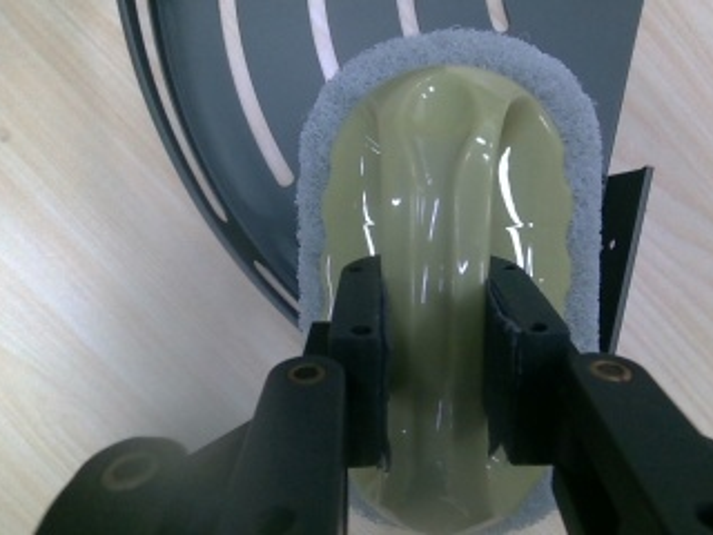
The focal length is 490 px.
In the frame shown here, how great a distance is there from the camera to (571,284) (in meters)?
0.114

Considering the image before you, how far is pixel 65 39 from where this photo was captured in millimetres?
225

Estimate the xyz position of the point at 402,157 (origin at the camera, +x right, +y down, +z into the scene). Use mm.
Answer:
(8, -20, 87)

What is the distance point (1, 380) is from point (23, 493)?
59 millimetres

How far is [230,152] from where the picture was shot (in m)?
0.227

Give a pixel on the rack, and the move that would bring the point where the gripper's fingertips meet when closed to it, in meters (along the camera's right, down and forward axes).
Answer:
(237, 101), offset (-0.070, -0.082, 0.113)

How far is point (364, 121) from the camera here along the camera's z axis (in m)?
0.096

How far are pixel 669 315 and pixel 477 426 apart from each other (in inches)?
7.54

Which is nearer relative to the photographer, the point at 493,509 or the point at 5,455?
the point at 493,509

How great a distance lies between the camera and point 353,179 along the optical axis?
0.327 ft

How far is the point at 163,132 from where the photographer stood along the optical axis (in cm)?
18.9

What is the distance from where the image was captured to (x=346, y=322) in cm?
7.8

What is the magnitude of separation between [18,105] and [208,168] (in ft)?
0.298

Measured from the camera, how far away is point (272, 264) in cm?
23.0

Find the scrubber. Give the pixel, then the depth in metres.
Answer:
[448, 201], 0.086 metres

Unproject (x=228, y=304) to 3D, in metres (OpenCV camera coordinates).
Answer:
(-0.061, 0.018, 0.236)

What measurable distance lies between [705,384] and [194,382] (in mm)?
253

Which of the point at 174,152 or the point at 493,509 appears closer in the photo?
the point at 493,509
